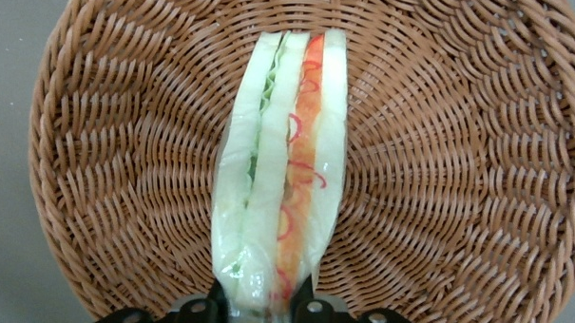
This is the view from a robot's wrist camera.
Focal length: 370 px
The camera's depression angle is 75°.
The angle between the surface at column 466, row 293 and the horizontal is 61°.
